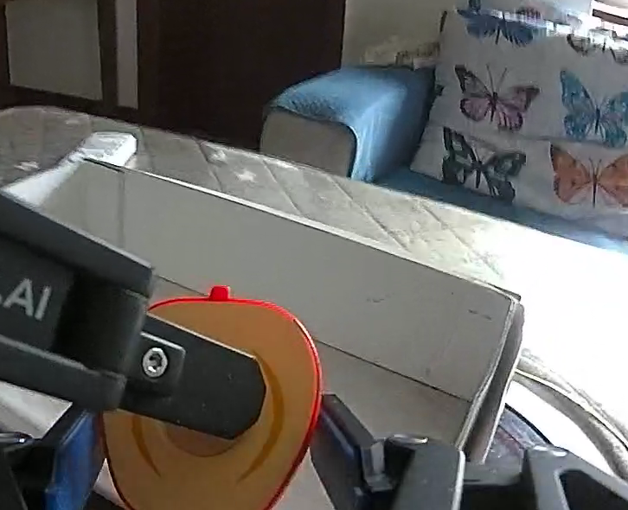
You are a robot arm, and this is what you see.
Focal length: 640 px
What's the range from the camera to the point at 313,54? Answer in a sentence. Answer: The camera sees the point at 313,54 at a depth of 2.27 m.
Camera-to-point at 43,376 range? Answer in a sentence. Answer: From the viewpoint of this photo, the point at 43,376 is 0.07 m away.
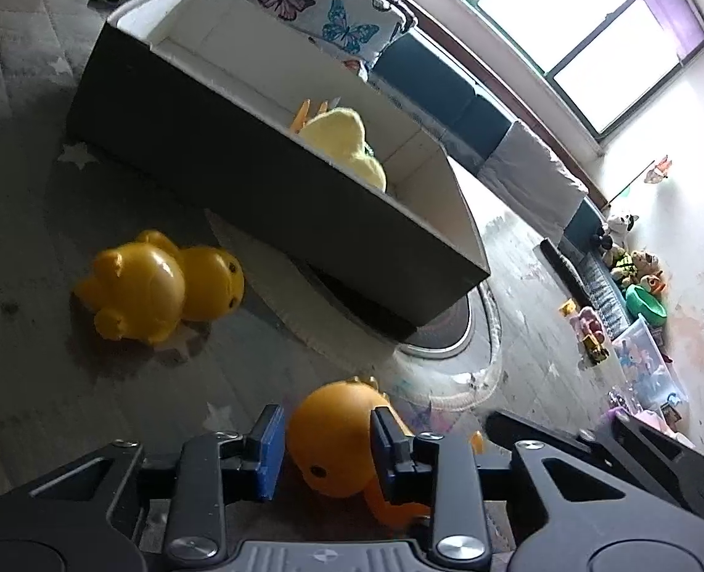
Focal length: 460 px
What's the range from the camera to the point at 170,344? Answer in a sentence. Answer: The camera sees the point at 170,344 at a depth of 0.19 m.
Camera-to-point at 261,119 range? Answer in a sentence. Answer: From the viewpoint of this photo, the point at 261,119 is 0.21 m away.
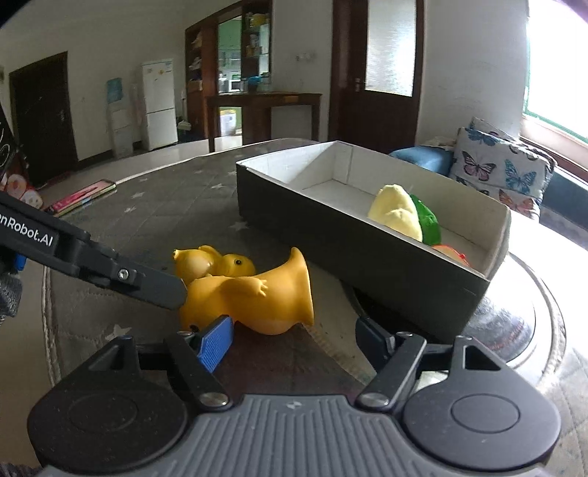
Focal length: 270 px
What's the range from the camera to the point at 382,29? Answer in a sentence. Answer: The camera sees the point at 382,29 at a depth of 1.74 m.
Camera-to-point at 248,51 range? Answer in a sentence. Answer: From the viewpoint of this photo, the point at 248,51 is 2.68 m away.
